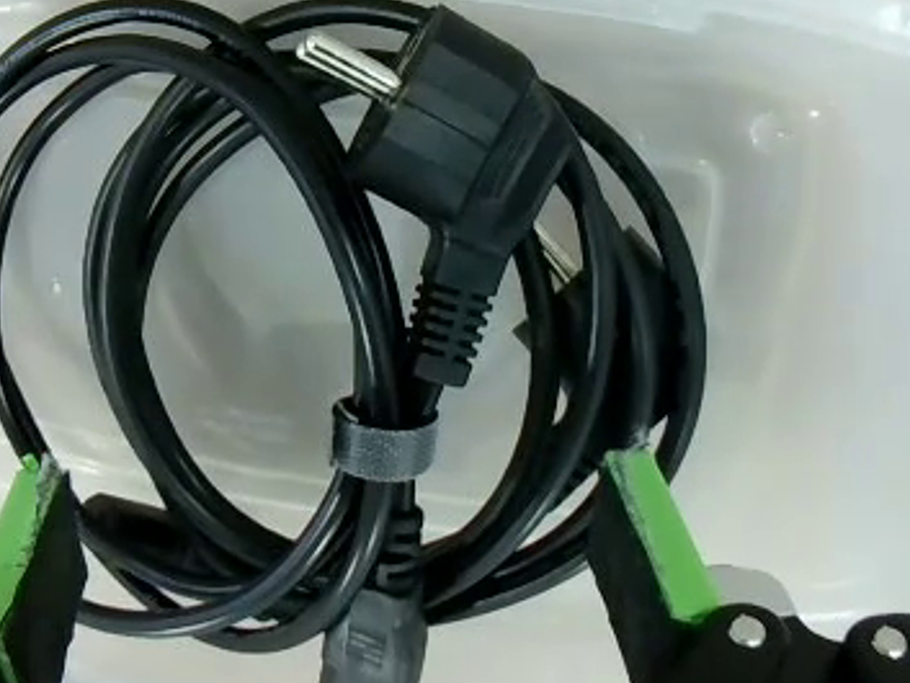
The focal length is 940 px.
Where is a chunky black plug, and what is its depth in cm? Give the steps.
Position in the image: (462, 143)
Opposite edges: (398, 205), (570, 143)
Size in pixels = √((570 − 398)² + (205 − 143)²) = 183 px
True size ≈ 3.4 cm
Depth = focal length × true size / size in pixels = 940 × 3.4 / 183 = 17.5 cm
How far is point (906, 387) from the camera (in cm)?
23.5
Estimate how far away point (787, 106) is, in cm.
21.7
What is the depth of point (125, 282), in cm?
23.4
